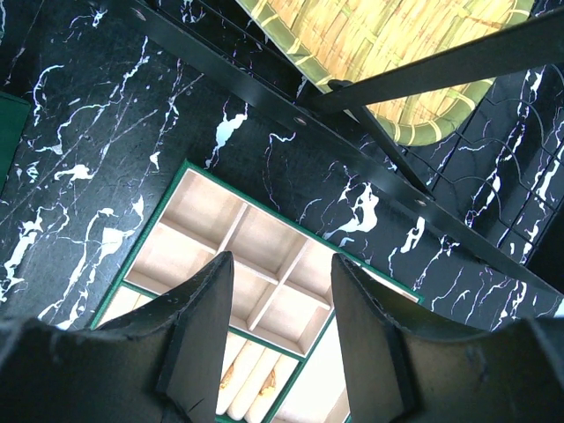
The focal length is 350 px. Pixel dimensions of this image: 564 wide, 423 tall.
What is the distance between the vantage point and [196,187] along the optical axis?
0.772 ft

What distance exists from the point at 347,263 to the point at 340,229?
15.1cm

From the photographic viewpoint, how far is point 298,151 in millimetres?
256

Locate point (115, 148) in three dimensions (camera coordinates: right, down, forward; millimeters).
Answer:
(-110, -43, 223)

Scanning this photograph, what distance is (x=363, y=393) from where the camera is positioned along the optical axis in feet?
0.30

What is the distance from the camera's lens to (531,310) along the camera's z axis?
0.35 m

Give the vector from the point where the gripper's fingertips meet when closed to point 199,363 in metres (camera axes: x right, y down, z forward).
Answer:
(-0.021, 0.020, -0.059)

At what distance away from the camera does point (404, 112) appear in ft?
0.73

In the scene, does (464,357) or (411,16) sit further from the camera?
(411,16)

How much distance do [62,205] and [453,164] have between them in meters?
0.30

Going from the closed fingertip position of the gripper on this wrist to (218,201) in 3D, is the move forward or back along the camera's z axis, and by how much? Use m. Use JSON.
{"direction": "forward", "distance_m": 0.092}

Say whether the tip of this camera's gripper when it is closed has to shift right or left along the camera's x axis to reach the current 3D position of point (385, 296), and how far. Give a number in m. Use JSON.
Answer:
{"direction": "right", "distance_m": 0.029}

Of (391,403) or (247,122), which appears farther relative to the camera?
(247,122)

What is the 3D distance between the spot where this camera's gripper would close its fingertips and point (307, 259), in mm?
120

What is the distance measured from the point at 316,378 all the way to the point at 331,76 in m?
0.24

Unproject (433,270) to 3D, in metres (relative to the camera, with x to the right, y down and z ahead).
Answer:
(0.132, 0.050, 0.308)

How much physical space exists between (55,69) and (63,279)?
13.3 centimetres

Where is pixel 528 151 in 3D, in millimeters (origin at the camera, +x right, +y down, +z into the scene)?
(224, -59, 314)

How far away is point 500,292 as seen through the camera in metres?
0.34

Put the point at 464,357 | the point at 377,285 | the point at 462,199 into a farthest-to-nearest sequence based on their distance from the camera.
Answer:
the point at 462,199 > the point at 377,285 > the point at 464,357

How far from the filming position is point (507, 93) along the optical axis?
0.976 ft

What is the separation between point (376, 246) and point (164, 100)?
0.643 ft

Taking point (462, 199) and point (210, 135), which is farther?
point (462, 199)

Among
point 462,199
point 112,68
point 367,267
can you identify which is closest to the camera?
point 112,68

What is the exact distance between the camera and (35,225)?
0.22m

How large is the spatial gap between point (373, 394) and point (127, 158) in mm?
207

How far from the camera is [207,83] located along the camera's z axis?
23.1 centimetres
